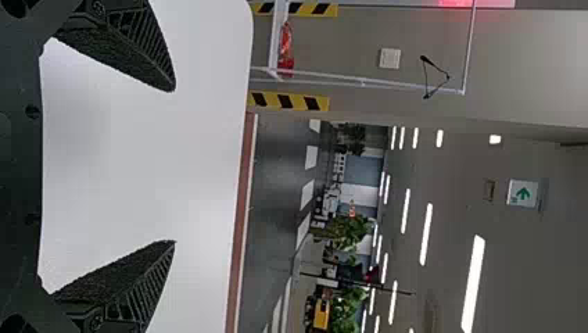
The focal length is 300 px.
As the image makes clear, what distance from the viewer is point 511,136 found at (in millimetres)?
2386

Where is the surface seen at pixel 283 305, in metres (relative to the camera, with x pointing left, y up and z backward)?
(0.210, -2.789, -5.932)

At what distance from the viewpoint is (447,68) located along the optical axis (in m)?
1.89

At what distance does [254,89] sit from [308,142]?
4.79 meters

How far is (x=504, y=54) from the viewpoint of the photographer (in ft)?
5.97

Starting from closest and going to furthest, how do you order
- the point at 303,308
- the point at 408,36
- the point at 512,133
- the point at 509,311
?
the point at 408,36, the point at 512,133, the point at 509,311, the point at 303,308

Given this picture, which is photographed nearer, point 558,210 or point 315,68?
point 315,68

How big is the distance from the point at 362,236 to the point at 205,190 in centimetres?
958.1

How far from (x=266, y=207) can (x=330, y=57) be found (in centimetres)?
251.7

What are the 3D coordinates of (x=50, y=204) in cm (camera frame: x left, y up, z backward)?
(16.8, -2.7, -20.5)

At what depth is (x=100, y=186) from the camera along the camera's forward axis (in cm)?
24.5

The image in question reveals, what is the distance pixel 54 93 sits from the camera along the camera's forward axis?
0.20 meters

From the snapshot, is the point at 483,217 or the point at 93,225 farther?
the point at 483,217

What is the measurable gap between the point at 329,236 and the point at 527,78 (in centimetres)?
749.6

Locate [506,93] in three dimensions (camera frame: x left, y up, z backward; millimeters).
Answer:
(-1302, 439, -1821)

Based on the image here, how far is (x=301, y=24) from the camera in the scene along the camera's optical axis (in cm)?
205.8

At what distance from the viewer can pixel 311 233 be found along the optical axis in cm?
872.4

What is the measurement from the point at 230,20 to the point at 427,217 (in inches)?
254.65

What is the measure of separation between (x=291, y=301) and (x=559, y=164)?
5773mm

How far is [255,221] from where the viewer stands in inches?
143.92

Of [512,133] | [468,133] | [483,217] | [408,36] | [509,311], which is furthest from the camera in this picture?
[468,133]

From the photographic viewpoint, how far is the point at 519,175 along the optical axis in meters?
3.06

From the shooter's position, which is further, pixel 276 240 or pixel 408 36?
pixel 276 240
